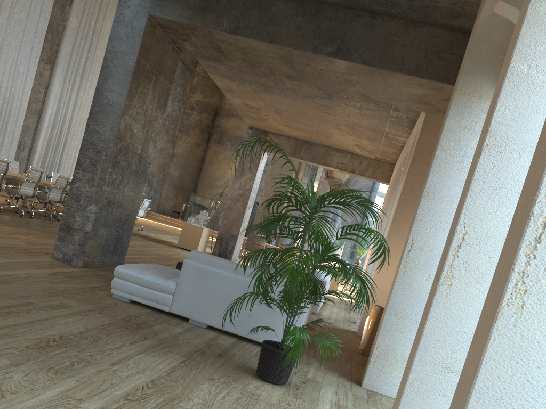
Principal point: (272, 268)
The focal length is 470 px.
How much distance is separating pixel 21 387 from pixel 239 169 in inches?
457

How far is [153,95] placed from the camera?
6445mm

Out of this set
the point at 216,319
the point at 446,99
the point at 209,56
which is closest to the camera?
the point at 216,319

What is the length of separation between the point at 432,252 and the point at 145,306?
2922 mm

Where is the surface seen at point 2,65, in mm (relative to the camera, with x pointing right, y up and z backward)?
(-8212, 6138, -14220)

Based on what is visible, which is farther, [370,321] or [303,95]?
[303,95]

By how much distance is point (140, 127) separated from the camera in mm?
6371

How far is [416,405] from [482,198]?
1070mm

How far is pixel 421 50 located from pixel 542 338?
4806 mm

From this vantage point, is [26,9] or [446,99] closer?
[446,99]

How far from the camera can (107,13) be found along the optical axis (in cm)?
1817

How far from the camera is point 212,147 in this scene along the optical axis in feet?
92.3

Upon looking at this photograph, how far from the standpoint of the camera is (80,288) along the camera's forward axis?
16.1 ft

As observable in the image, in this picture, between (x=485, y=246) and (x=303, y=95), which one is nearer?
(x=485, y=246)

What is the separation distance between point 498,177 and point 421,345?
35.2 inches

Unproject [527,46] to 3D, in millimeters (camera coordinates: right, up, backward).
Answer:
(1203, 1051, -2219)

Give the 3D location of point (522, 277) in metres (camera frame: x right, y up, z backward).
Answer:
(0.72, -0.03, -1.35)

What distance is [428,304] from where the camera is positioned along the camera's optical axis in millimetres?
2388

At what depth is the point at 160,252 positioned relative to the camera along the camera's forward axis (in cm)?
1053

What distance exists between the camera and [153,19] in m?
5.86

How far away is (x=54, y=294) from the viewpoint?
4.37 m

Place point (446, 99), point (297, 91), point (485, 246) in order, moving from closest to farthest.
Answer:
point (485, 246), point (446, 99), point (297, 91)

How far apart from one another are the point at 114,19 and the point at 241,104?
217 inches
